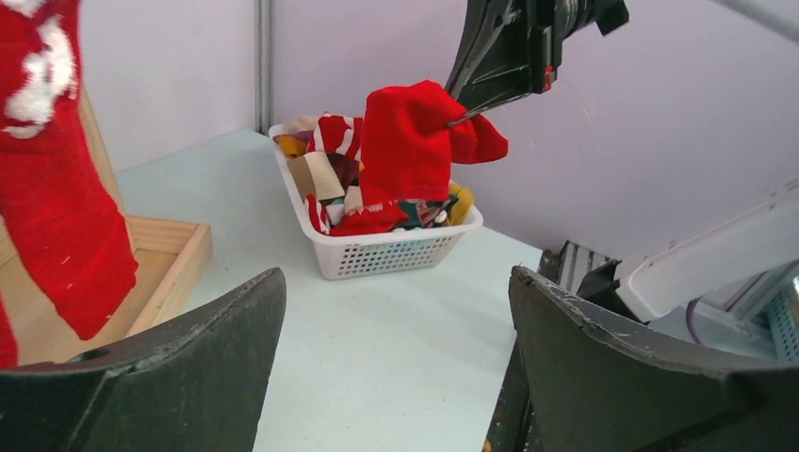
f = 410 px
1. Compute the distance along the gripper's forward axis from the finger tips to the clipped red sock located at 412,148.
Around 15.9 cm to go.
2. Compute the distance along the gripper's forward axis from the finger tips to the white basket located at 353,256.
Around 23.2 cm to go.
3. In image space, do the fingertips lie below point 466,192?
Yes.
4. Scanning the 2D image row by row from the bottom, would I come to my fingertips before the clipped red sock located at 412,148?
Yes.
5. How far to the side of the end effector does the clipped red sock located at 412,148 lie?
1.0 cm to the right, approximately.
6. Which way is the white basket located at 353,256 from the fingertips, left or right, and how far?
That's 6.1 cm to the left.
